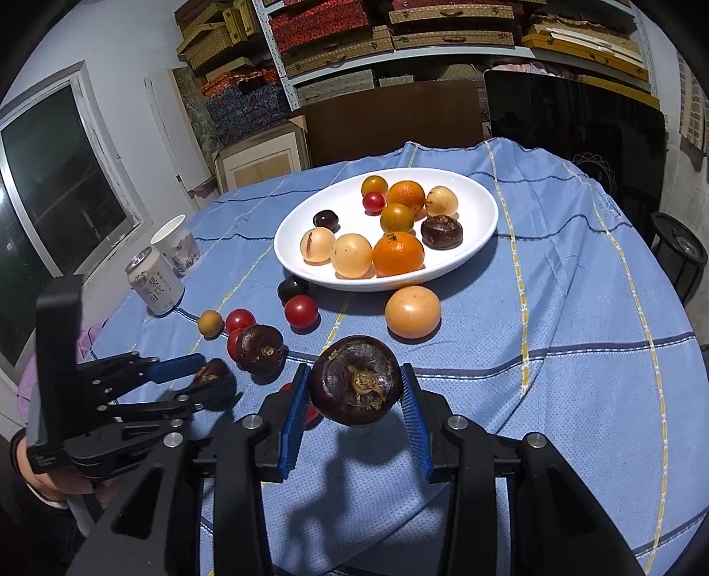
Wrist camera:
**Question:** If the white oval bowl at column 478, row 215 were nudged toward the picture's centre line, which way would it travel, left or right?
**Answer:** Left.

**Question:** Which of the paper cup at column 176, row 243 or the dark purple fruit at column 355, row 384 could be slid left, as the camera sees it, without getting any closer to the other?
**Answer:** The paper cup.

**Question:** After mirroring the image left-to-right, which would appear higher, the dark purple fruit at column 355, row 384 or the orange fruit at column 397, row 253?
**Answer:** The orange fruit.

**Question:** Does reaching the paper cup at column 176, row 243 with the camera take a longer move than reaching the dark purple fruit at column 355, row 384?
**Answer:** Yes.

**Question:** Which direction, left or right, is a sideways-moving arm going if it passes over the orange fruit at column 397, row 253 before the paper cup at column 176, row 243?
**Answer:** Left.

